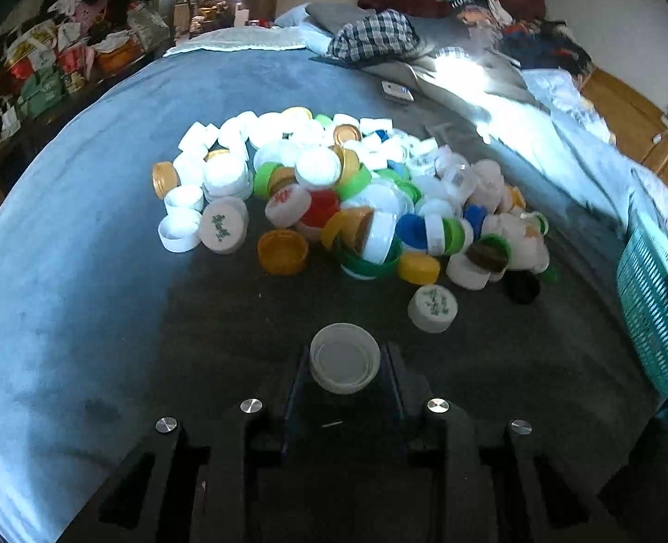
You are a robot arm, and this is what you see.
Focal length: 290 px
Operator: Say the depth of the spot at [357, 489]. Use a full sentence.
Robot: The camera depth at the spot at [357, 489] is 100 millimeters.
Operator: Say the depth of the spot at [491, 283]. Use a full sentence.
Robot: The camera depth at the spot at [491, 283] is 199 millimeters.
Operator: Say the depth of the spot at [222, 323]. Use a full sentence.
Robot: The camera depth at the spot at [222, 323] is 143 millimeters.
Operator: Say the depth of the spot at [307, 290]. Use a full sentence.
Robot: The camera depth at the spot at [307, 290] is 166 millimeters.
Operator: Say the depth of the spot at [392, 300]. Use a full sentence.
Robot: The camera depth at the spot at [392, 300] is 172 millimeters.
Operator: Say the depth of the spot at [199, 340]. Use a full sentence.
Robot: The camera depth at the spot at [199, 340] is 134 millimeters.
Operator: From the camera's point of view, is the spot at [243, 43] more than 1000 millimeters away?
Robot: nope
